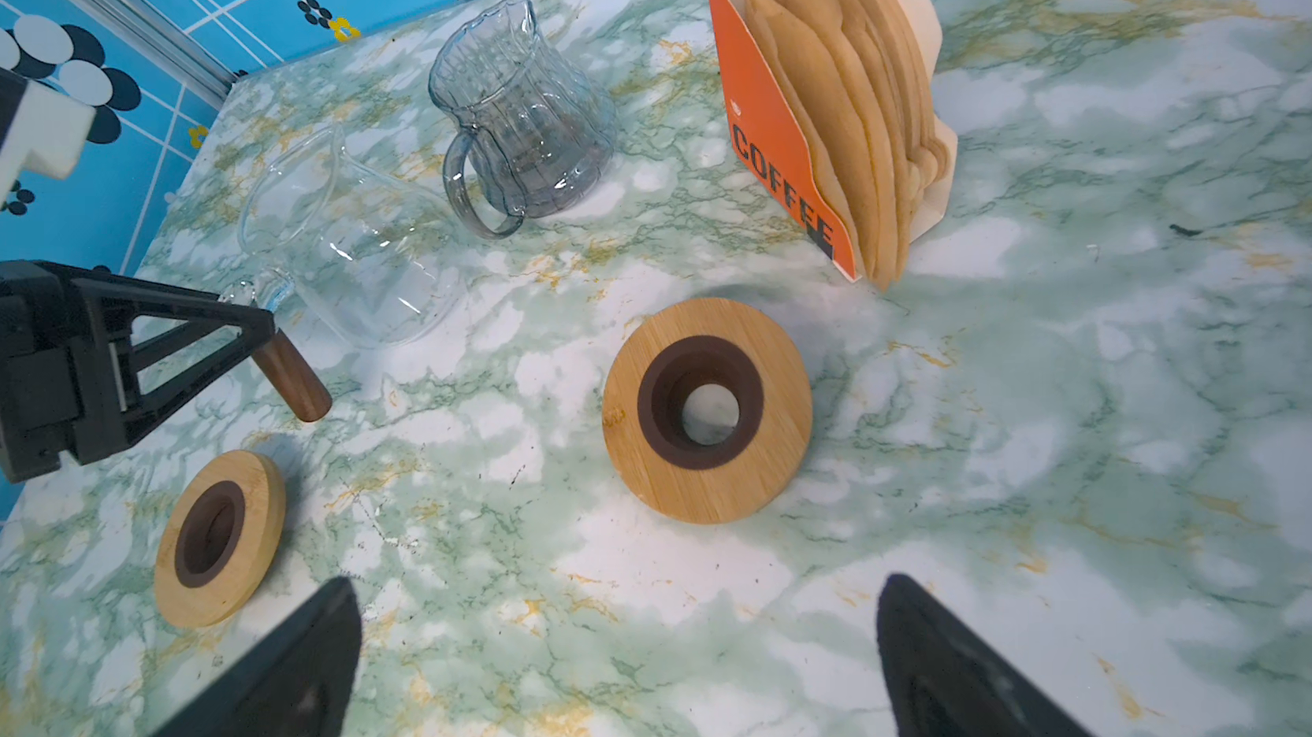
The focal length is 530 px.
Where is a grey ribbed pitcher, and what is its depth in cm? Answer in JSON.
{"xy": [534, 116], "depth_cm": 31.4}
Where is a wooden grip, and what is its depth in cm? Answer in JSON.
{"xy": [282, 363], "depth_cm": 31.0}
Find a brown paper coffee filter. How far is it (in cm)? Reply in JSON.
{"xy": [828, 186], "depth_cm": 23.1}
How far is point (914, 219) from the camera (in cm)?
25.5
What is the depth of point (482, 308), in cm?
36.0
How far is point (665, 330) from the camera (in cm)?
26.8
